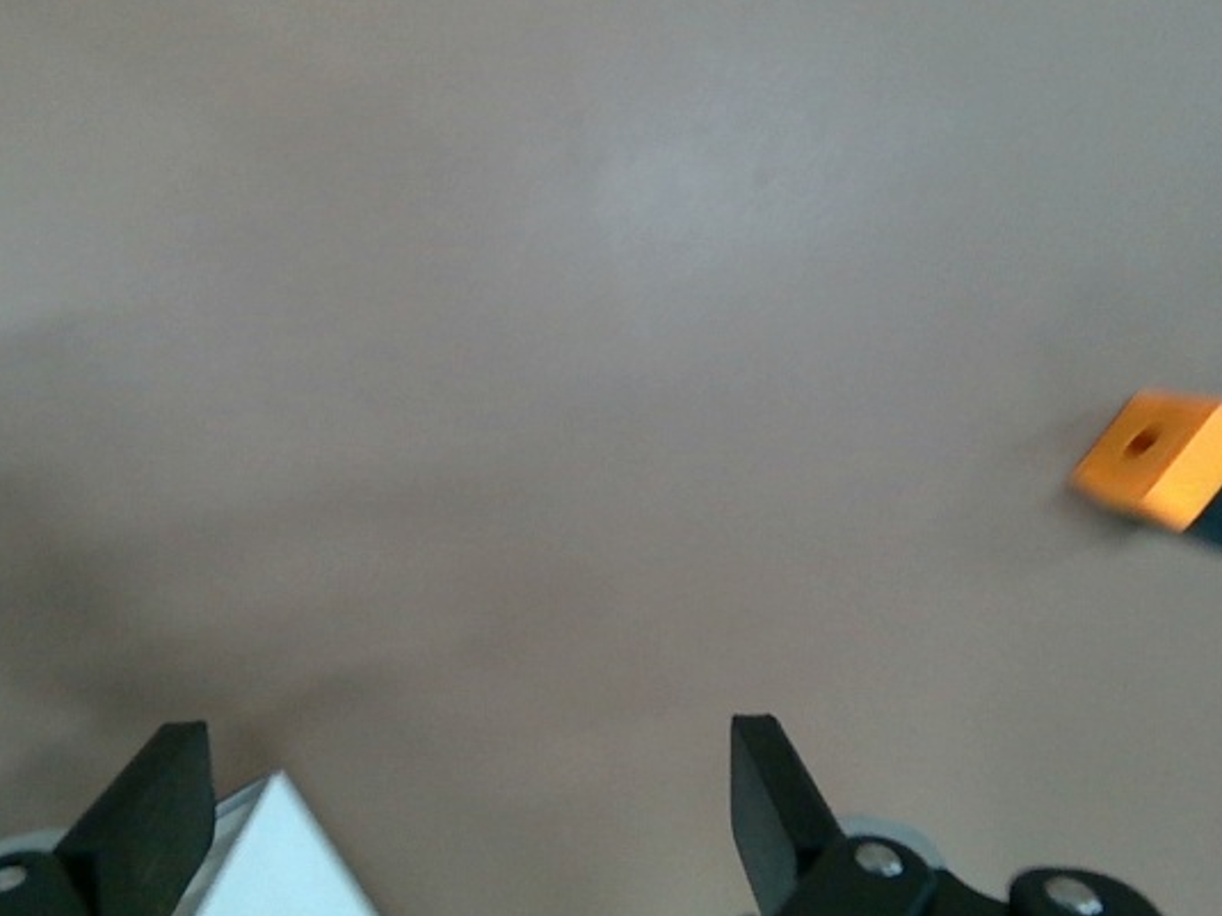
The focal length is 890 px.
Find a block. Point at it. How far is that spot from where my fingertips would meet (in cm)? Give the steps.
Where the fingertips would meet: pixel (472, 734), depth ≈ 16.4 cm
Block: pixel (1161, 460), depth ≈ 53.6 cm
Forward = object depth − fingertip depth = 53.6 − 16.4 = 37.2 cm
Right of the fingertips ≈ 39.7 cm
Down from the fingertips ≈ -3.0 cm
Distance = √(forward² + right² + down²) = √(37.2² + 39.7² + (-3.0)²) = 54.5 cm
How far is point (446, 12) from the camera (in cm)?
56.3
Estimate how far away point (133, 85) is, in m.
0.568
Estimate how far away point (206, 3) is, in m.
0.562
